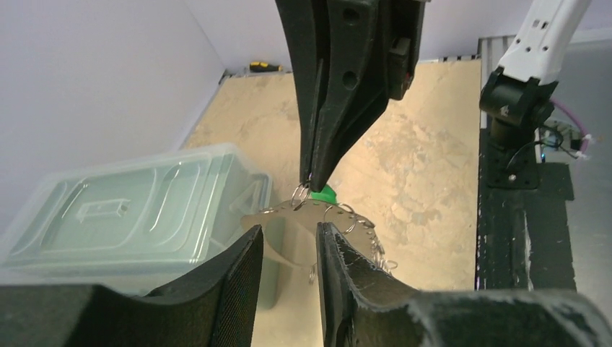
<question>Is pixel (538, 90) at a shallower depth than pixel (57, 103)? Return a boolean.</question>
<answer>True</answer>
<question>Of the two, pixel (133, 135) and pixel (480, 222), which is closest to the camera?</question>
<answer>Pixel (480, 222).</answer>
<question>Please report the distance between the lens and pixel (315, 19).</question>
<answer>0.143 m.</answer>
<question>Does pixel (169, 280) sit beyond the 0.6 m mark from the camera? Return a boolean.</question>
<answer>False</answer>
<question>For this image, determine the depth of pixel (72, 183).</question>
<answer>0.519 m.</answer>
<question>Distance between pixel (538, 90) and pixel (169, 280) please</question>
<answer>0.529 m.</answer>
